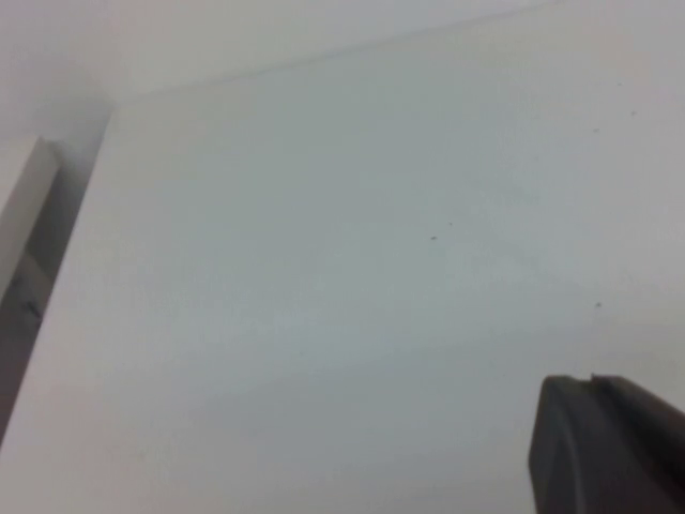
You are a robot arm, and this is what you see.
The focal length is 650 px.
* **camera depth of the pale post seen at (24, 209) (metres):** 0.49
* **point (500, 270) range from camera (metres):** 0.33
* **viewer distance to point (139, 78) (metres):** 0.54
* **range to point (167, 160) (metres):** 0.47
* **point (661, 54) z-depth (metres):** 0.44
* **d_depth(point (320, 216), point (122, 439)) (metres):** 0.09
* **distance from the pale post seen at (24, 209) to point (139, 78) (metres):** 0.14
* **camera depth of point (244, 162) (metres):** 0.45
